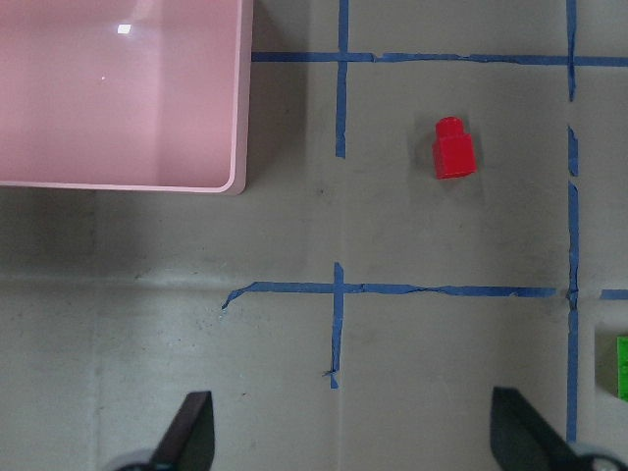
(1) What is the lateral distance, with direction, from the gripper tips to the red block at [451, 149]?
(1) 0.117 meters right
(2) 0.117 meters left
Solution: (1)
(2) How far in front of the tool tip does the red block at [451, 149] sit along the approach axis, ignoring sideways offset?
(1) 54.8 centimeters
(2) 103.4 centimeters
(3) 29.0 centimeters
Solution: (3)
